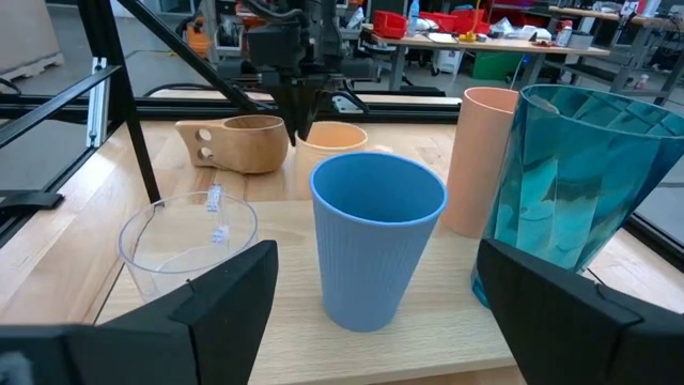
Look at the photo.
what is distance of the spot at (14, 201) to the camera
It's 0.39 m away.

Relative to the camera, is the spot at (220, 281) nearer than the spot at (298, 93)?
yes

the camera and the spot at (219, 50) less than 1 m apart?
no

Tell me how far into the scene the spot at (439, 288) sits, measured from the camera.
0.28 m.

